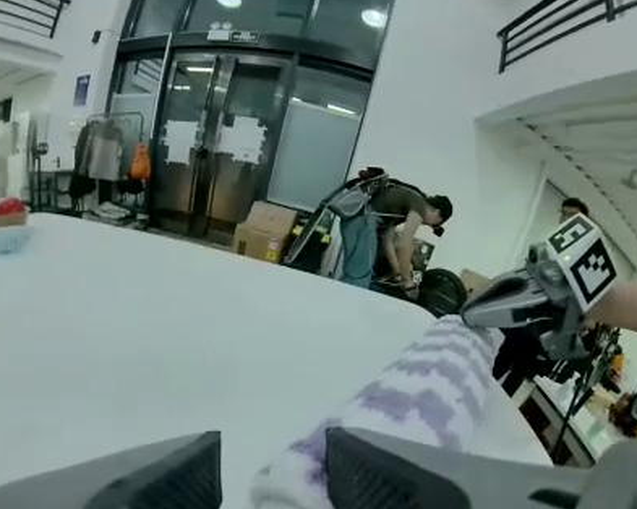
[request] Determine whether the spot at pixel 243,161 is located at a distance greater than 2000 millimetres from the camera. Format: JSON
[reply] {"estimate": true}
[request] Determine whether the spot at pixel 213,334 is located at a distance greater than 100 millimetres from the camera. Format: JSON
[reply] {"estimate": true}
[request] Determine whether the spot at pixel 378,339 is located at a distance greater than 150 millimetres from the camera. Format: JSON
[reply] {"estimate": true}
[request] Determine whether the spot at pixel 321,294 is located at a distance greater than 1000 millimetres from the camera. Format: JSON
[reply] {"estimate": false}
[request] Determine whether the spot at pixel 342,102 is located at a distance greater than 6000 millimetres from the camera. Format: JSON
[reply] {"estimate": false}
[request] Determine whether the spot at pixel 485,221 is located at a distance greater than 7000 millimetres from the camera. Format: JSON
[reply] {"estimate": false}
